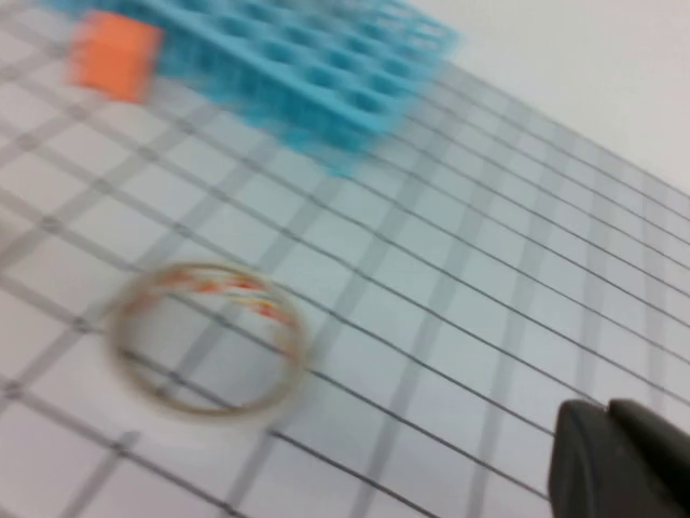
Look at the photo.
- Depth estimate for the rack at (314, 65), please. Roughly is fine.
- 17 in
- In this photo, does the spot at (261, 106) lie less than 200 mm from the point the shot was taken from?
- no
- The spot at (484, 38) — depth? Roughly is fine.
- 23 in
